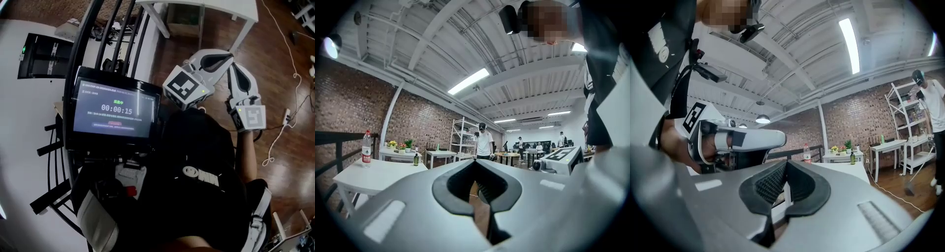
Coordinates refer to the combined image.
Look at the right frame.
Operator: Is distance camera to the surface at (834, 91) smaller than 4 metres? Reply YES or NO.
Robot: YES
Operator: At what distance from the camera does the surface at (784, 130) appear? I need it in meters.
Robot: 2.85 metres
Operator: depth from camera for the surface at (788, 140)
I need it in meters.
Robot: 2.62 metres
